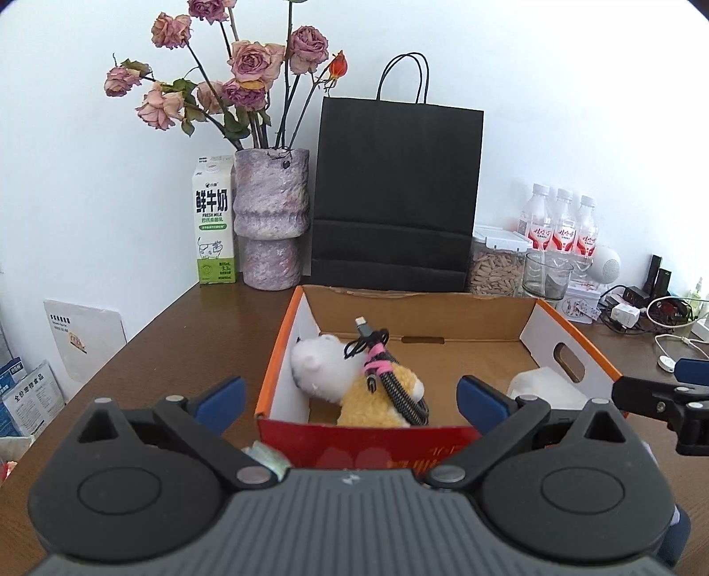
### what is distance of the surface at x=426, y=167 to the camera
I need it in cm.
about 47.2 cm

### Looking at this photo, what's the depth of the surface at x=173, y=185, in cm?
about 61.4 cm

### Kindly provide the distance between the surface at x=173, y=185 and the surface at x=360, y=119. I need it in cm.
about 42.9 cm

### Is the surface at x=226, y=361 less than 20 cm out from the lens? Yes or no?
no

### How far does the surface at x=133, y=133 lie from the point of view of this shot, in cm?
about 56.7 cm

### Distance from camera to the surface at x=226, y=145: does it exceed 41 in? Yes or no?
no

